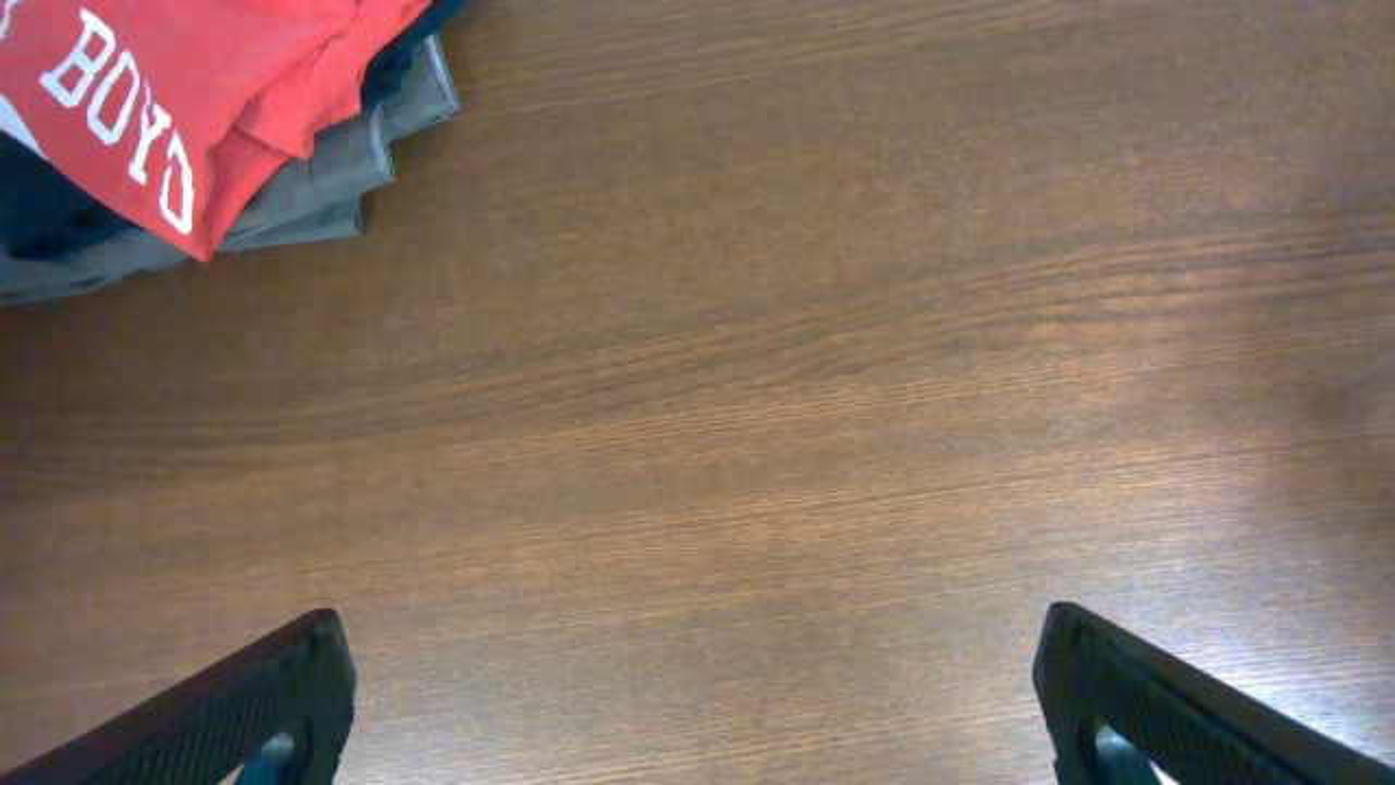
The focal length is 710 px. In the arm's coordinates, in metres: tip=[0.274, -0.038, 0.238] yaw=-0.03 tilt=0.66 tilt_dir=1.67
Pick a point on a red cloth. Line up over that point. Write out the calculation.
Red cloth: at (171, 94)
Where the gripper would land: (747, 564)
Error right in the image ≈ -0.257 m
Error up in the image ≈ 0.205 m
Image right, in the arm's axes = (cos(yaw), sin(yaw)) = (cos(-0.03), sin(-0.03)) = (1.000, -0.030)
Image up, in the arm's axes = (-sin(yaw), cos(yaw)) = (0.030, 1.000)
Move = error right × image right + error up × image up = -0.257 × (1.000, -0.030) + 0.205 × (0.030, 1.000) = (-0.251, 0.213) m
Goal = tip + move = (0.274, -0.038) + (-0.251, 0.213) = (0.023, 0.175) m
Length of the move = √((-0.251)² + 0.213²) = 0.329 m
Lined up before the move (within 0.02 m)? 0.329 ≥ 0.02, so no
